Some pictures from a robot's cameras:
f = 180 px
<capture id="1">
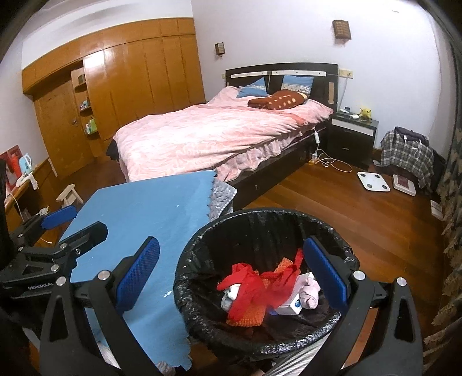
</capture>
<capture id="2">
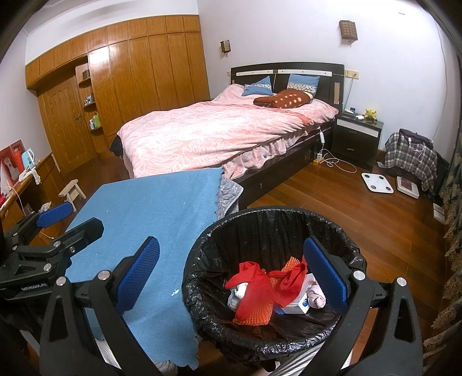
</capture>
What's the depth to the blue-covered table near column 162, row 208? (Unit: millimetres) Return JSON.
{"value_mm": 495}

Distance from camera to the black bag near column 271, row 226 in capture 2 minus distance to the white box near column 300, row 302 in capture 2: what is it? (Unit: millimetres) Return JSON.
{"value_mm": 146}

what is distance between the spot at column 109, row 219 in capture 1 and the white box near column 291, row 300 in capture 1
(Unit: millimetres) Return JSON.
{"value_mm": 576}

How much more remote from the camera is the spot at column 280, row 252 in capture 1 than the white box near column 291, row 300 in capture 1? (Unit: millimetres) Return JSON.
{"value_mm": 140}

